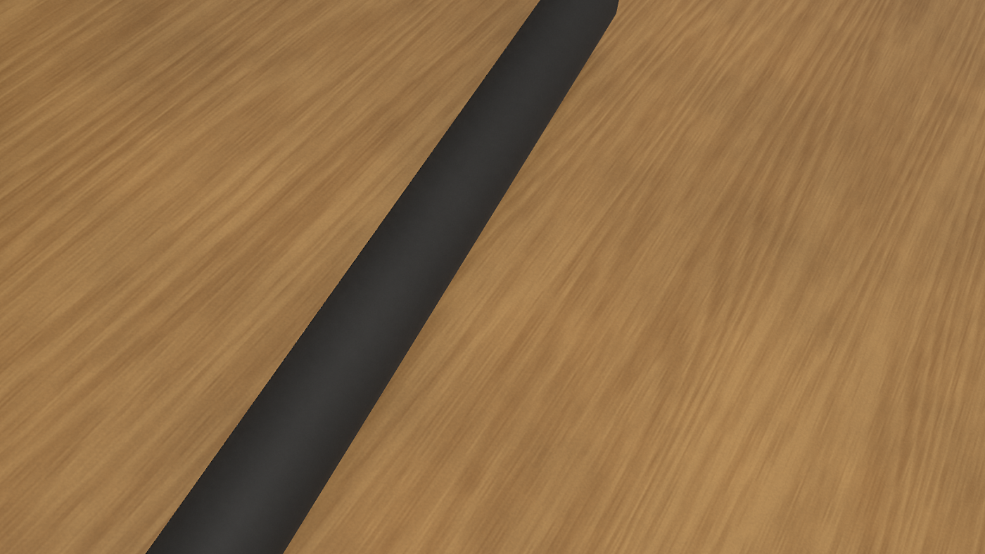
the surface at 335,417 ↔ the surface at 616,488 distance (cm) ... 9
closest to lens, the surface at 43,41 or the surface at 306,401 ... surface at 306,401
the surface at 627,197 depth value (cm) ... 43
camera distance the surface at 575,35 minus the surface at 310,467 (cm) ... 14
camera-to-surface at 616,488 distance (cm) ... 35
distance from camera to the surface at 335,417 (cm) ... 31
direct distance the surface at 575,35–the surface at 310,467 (cm) ... 20
